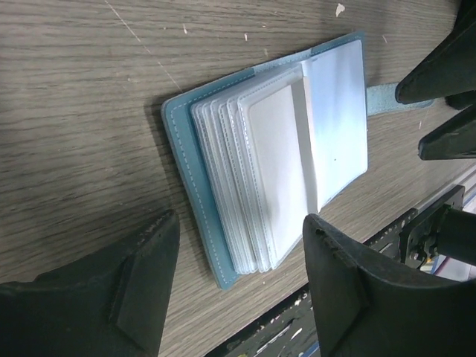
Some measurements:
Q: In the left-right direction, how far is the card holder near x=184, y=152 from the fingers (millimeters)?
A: left: 23 mm
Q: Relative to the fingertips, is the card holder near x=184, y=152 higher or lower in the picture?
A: higher
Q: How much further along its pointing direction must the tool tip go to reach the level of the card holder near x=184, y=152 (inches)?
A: 0.6 in
